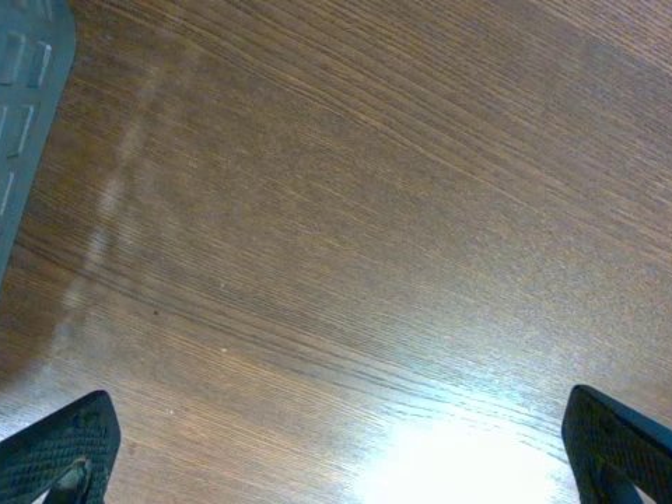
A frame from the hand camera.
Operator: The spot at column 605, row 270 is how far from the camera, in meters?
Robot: ~0.303 meters
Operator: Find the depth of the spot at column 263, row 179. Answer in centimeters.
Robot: ~28.5 centimeters
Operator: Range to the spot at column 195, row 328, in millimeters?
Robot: ~310 millimeters
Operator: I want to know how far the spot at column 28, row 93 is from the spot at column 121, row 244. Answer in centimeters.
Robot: ~10.4 centimeters
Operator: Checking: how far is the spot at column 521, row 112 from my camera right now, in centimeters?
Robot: ~27.7 centimeters
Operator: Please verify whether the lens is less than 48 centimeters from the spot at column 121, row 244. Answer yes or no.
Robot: Yes
